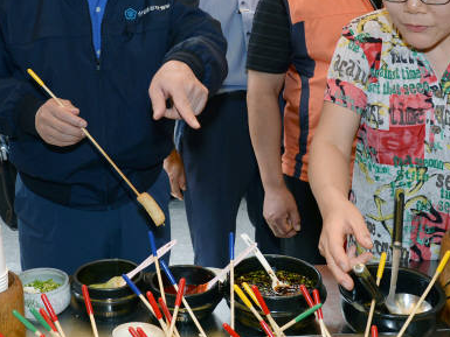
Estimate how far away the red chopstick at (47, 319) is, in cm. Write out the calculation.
Opposite edges: (40, 308), (53, 331)
Physical size ≈ 4.6 cm
Apparent size = √((53 − 40)² + (331 − 308)²) = 26 px
Focal length ≈ 700 px
Distance = focal length × physical size / apparent size = 700 × 4.6 / 26 = 123.8 cm
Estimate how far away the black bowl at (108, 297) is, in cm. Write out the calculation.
Opposite edges: (71, 295), (137, 296)
Physical size ≈ 12.6 cm
Apparent size = √((137 − 71)² + (296 − 295)²) = 66 px
Distance = focal length × physical size / apparent size = 700 × 12.6 / 66 = 133.6 cm
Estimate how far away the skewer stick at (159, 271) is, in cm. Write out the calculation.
Opposite edges: (151, 231), (166, 311)
Physical size ≈ 15.7 cm
Apparent size = √((166 − 151)² + (311 − 231)²) = 81 px
Distance = focal length × physical size / apparent size = 700 × 15.7 / 81 = 135.7 cm
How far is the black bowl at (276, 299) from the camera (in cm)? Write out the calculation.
Opposite edges: (235, 295), (326, 295)
Physical size ≈ 16.8 cm
Apparent size = 326 − 235 = 91 px
Distance = focal length × physical size / apparent size = 700 × 16.8 / 91 = 129.2 cm
